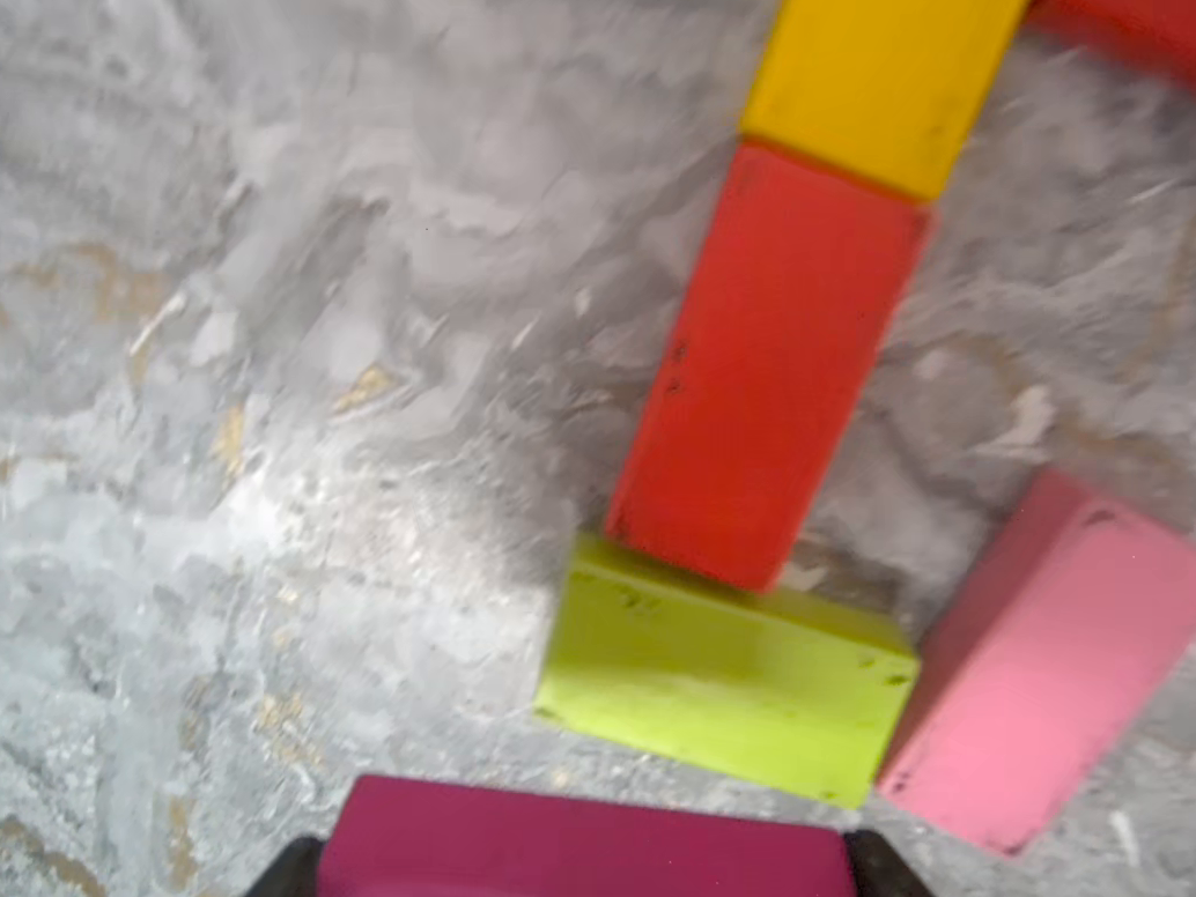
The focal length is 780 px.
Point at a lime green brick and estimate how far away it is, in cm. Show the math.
Position in the image: (761, 688)
Opposite edges: (556, 626), (896, 720)
Apparent span = √((896 − 556)² + (720 − 626)²) = 353 px
True span ≈ 6.1 cm
Distance from the camera = focal length × true span ÷ apparent span = 780 × 6.1 ÷ 353 = 13.5 cm
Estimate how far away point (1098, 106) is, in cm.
11.9
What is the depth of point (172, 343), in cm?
14.0
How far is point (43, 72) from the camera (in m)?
0.129
